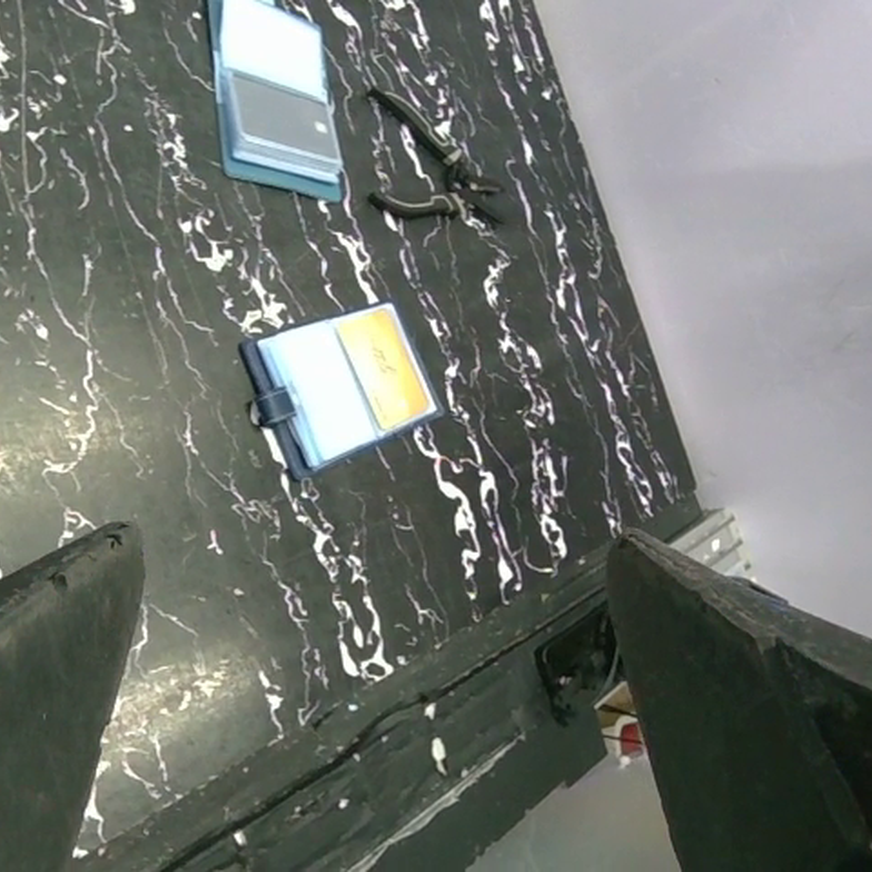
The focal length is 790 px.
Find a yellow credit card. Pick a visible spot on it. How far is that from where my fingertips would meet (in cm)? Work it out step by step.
Where the fingertips would meet: pixel (371, 537), depth ≈ 14.9 cm
Yellow credit card: pixel (384, 364), depth ≈ 61.1 cm
Forward = object depth - fingertip depth = 61.1 - 14.9 = 46.2 cm
Right of the fingertips ≈ 0.3 cm
Down from the fingertips ≈ -7.9 cm
Straight-line distance = √(forward² + right² + down²) = √(46.2² + 0.3² + (-7.9)²) = 46.9 cm
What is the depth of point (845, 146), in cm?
74.0
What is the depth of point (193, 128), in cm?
55.7
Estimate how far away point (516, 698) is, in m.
0.642
